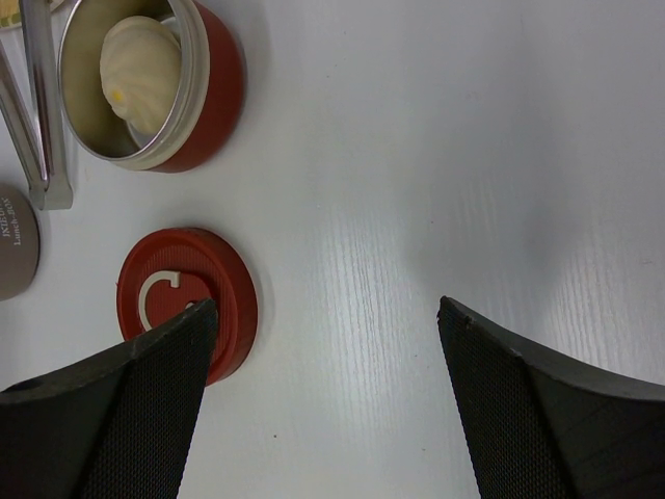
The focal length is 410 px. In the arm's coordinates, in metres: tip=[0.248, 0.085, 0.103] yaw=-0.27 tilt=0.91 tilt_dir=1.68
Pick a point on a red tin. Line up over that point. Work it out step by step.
Red tin: pixel (218, 94)
Where the gripper would land: (396, 280)
Offset right in the picture ≈ -0.099 m
Offset up in the picture ≈ 0.111 m
Picture right, in the arm's axes = (cos(yaw), sin(yaw)) = (cos(-0.27), sin(-0.27)) = (0.964, -0.267)
Picture up, in the arm's axes = (-sin(yaw), cos(yaw)) = (0.267, 0.964)
Move = offset right * picture right + offset up * picture up = -0.099 * (0.964, -0.267) + 0.111 * (0.267, 0.964) = (-0.066, 0.133) m
New position = tip + move = (0.248, 0.085) + (-0.066, 0.133) = (0.182, 0.218) m
Length of the move = sqrt((-0.066)^2 + 0.133^2) = 0.148 m
Lined up already (within 0.02 m)? 0.148 >= 0.02, so no
